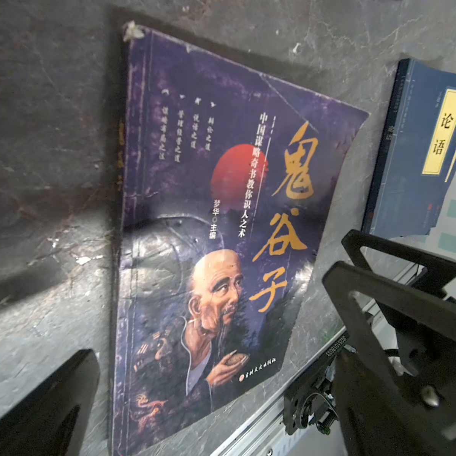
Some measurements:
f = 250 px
To aim the arm at the top navy book at x=429, y=119, jog it 25.0 cm right and 5.4 cm up.
Measured along the approach axis, the fingertips are short of the top navy book at x=429, y=119 by 24.6 cm.
